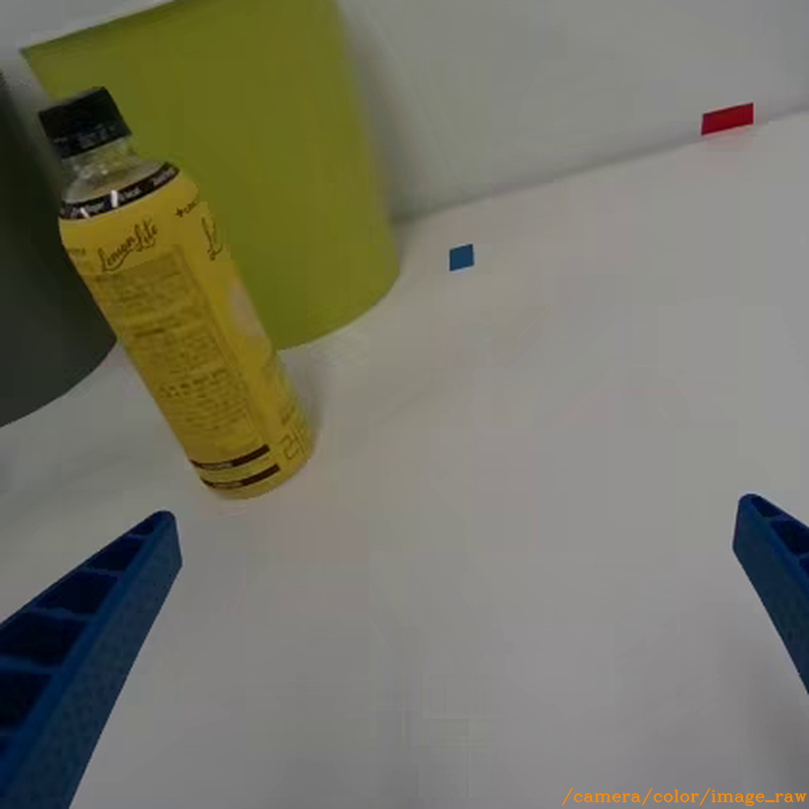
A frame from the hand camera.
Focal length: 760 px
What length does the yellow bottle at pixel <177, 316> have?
8.0 in
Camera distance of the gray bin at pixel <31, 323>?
20.5 in
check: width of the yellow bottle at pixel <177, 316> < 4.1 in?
Yes
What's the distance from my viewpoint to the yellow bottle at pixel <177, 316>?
13.2 in
